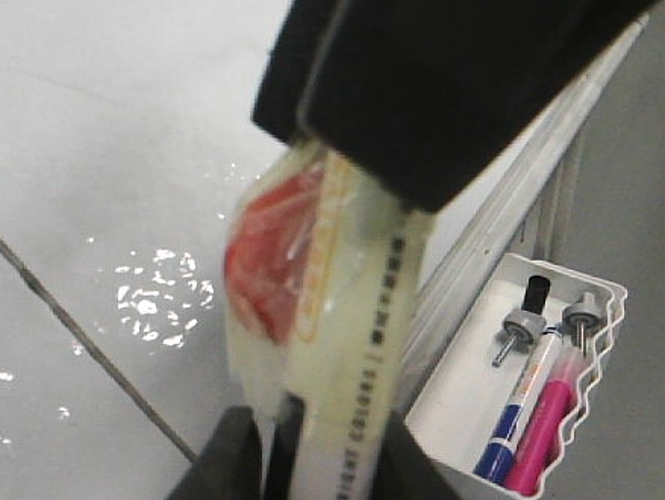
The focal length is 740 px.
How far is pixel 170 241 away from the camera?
0.720ft

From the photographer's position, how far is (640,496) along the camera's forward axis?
129.8cm

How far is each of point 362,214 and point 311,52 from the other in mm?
25

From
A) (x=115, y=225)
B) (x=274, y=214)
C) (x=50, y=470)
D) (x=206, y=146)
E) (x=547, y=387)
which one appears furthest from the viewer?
(x=547, y=387)

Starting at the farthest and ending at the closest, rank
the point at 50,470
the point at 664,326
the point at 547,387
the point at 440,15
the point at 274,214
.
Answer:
the point at 664,326
the point at 547,387
the point at 50,470
the point at 274,214
the point at 440,15

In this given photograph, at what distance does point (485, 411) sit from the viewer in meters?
0.458

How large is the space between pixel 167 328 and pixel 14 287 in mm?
43

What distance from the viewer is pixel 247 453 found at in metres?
0.096

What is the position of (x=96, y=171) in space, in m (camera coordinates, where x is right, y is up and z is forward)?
(-0.067, 0.022, 0.210)

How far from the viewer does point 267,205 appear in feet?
0.343

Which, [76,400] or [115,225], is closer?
[76,400]

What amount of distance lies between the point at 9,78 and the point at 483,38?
161 mm

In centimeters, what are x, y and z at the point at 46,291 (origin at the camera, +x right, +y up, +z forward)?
(-7.3, -1.1, 18.9)

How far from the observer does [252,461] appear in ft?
0.307

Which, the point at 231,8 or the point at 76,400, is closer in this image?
the point at 76,400

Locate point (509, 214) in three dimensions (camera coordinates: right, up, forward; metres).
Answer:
(0.081, 0.016, 0.344)

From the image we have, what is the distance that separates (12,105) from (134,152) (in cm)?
3.6

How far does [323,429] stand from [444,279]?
0.697ft

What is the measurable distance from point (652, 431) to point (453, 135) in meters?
1.485

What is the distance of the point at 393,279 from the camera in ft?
0.290

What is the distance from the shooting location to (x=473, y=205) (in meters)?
0.335

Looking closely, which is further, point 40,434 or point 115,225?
point 115,225

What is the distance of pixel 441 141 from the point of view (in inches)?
3.31
